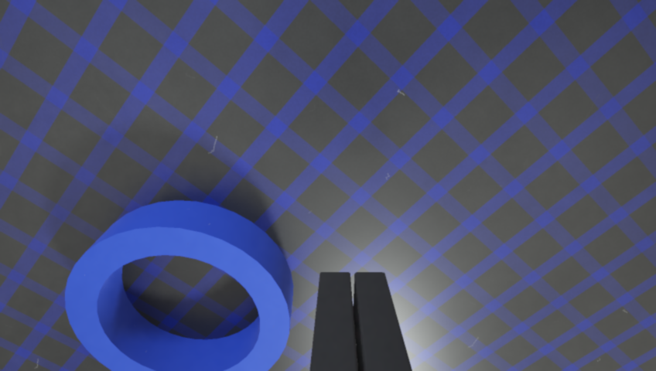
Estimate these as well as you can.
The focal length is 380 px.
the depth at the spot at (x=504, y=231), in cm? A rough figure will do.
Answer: Estimated at 19 centimetres.
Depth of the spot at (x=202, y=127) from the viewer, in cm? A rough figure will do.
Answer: Estimated at 16 centimetres.
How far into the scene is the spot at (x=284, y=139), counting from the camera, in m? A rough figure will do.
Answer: I'd estimate 0.17 metres.
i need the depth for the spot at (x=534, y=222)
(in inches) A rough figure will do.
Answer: About 7 inches from the camera.
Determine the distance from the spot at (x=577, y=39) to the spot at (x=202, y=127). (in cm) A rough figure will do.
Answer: Looks like 16 centimetres.
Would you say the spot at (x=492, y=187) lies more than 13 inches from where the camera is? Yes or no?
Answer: no
